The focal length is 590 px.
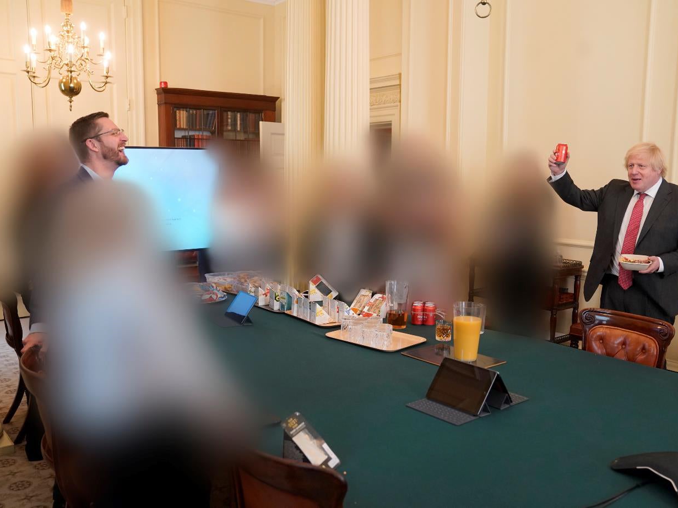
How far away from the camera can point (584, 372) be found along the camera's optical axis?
5.71 ft

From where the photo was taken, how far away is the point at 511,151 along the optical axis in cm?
436

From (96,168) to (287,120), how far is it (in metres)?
2.54

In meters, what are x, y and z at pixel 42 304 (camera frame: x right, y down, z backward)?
(-0.75, 0.13, -1.50)

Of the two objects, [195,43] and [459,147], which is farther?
[195,43]

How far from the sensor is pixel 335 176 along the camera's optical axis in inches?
154

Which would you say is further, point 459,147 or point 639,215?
point 459,147

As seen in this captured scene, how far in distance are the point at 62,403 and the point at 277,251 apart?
235 centimetres

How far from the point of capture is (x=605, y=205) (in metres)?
3.16

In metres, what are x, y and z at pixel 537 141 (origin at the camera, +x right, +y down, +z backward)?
(1.44, -0.82, -4.27)

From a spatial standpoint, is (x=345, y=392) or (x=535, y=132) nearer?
(x=345, y=392)

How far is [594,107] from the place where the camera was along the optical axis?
393 cm

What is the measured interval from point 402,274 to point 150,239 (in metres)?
1.72

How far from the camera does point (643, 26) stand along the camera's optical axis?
3635 millimetres

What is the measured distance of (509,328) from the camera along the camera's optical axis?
339 cm

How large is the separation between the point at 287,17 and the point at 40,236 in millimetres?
3628

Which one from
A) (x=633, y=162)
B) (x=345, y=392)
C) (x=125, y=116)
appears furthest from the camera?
(x=125, y=116)

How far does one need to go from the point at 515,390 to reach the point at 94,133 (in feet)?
5.53

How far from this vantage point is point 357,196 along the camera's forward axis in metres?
3.58

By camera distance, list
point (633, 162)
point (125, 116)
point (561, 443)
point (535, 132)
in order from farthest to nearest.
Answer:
point (125, 116) > point (535, 132) > point (633, 162) > point (561, 443)

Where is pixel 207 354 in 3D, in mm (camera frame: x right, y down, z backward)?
(-298, 228, -1339)

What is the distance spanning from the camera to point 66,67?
17.5 ft

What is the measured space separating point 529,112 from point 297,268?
80.7 inches
